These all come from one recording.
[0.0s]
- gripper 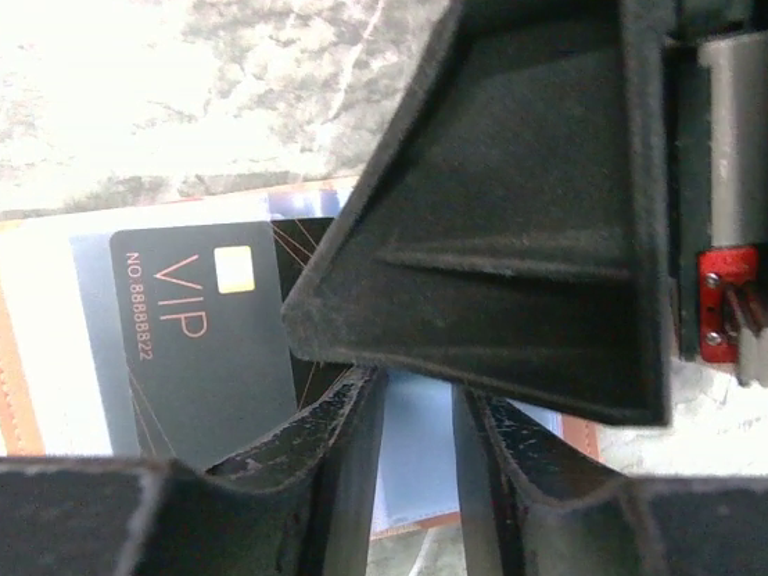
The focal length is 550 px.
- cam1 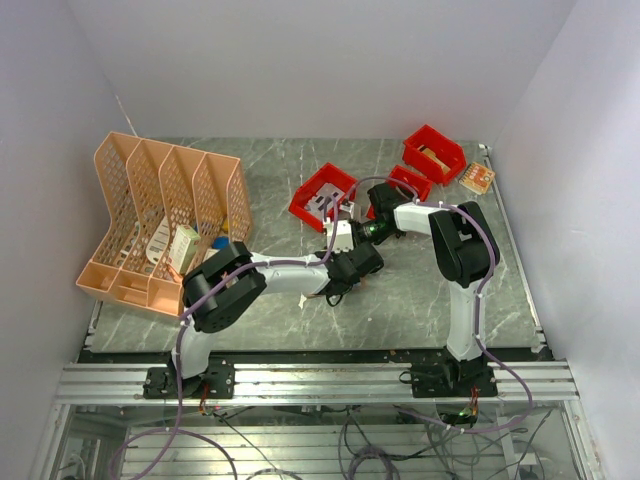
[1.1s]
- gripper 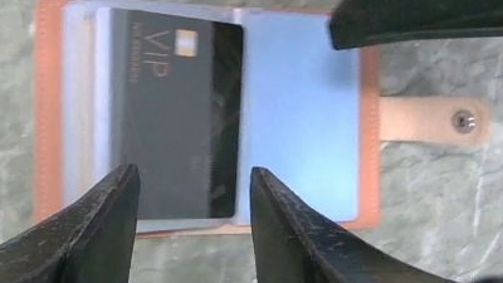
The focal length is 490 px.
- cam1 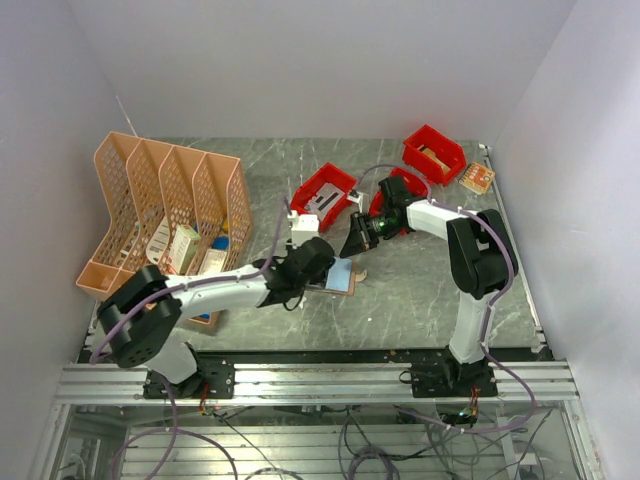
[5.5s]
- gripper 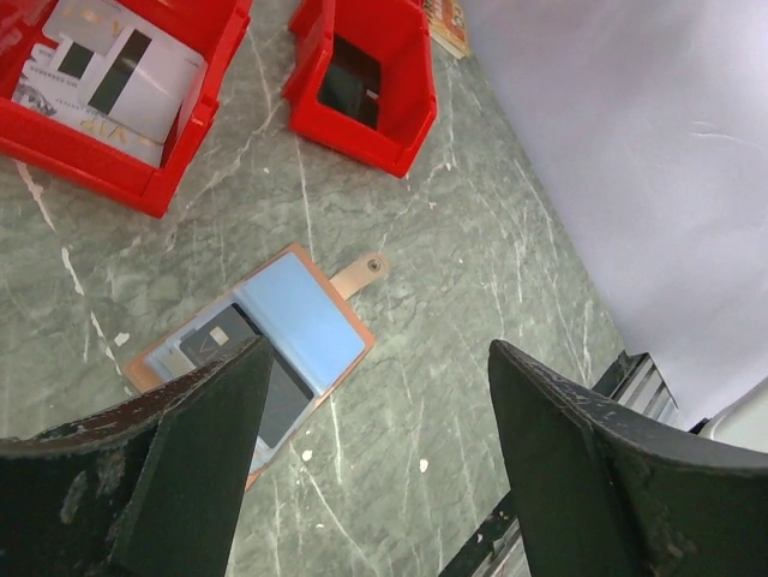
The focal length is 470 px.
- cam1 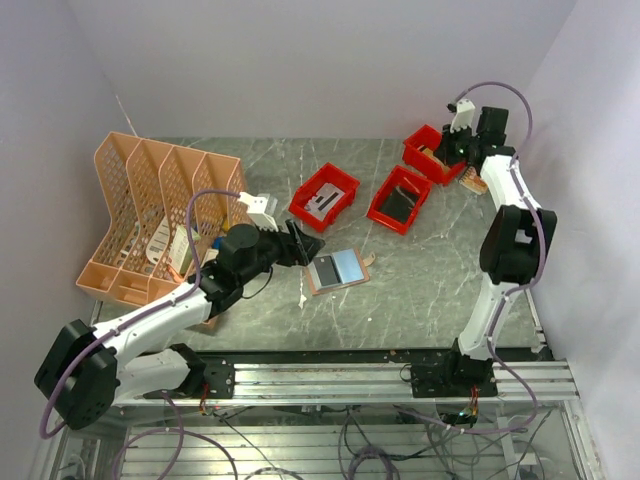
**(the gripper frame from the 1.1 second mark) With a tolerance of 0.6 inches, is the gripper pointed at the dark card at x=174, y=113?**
No.

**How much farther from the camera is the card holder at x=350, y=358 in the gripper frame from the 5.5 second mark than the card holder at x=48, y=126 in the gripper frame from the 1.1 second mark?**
5.8 inches.

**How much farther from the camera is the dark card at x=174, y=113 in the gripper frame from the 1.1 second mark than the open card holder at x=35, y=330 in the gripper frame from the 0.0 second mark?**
2.6 inches.

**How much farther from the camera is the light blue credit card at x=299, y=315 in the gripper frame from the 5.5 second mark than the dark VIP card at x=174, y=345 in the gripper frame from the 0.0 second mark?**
7.9 inches.

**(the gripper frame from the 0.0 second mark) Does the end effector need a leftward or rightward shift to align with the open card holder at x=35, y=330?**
Left.

